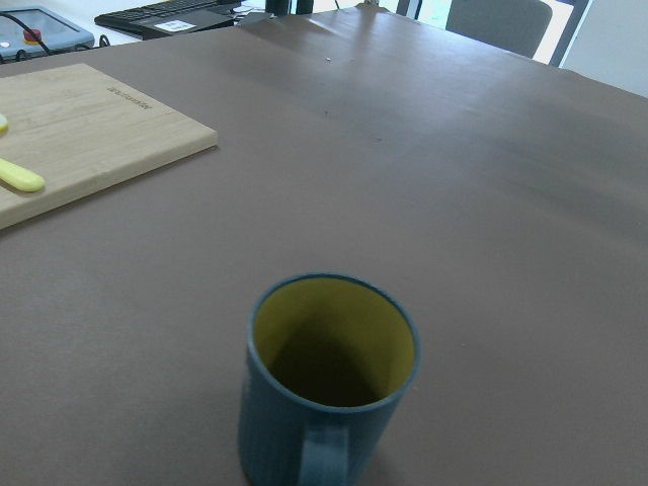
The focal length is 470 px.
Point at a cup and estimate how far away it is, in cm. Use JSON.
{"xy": [334, 354], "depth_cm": 27.3}
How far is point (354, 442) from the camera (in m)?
0.204
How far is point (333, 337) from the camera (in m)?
0.267
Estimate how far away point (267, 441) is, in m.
0.214
